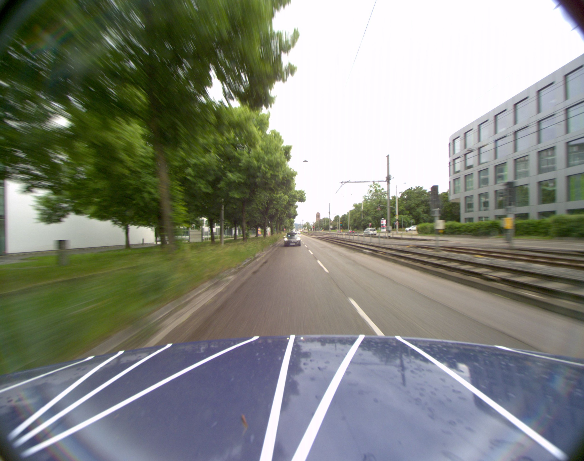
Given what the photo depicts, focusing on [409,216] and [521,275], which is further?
[409,216]

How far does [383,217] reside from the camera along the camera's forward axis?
67.8 m

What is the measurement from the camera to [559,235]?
1750 cm

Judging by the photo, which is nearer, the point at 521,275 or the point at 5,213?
the point at 521,275

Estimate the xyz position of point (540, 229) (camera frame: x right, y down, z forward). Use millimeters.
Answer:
(23550, -360, 19552)

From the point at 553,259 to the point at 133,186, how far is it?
2195cm

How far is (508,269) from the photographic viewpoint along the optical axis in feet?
23.6

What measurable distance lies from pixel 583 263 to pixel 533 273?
3975 millimetres

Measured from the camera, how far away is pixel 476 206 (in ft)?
105

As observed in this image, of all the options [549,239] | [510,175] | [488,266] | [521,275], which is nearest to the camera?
[521,275]

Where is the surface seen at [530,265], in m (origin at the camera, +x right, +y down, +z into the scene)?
(8.89, 1.23, 7.69)

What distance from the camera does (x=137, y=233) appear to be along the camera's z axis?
38935 millimetres

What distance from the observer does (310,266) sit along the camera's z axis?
9461mm

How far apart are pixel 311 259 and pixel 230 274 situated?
531cm

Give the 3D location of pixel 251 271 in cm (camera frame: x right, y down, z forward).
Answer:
(-177, 166, 869)

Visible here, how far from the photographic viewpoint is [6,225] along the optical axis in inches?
860

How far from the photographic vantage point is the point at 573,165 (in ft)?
69.2

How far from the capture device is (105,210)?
1376cm

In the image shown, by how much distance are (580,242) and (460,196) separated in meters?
21.6

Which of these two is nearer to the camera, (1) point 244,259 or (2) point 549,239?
(1) point 244,259

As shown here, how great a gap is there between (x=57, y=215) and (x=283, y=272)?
1592cm

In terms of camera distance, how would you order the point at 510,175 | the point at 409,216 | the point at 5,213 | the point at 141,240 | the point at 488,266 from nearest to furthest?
the point at 488,266, the point at 5,213, the point at 510,175, the point at 141,240, the point at 409,216

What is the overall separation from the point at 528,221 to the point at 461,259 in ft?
65.0
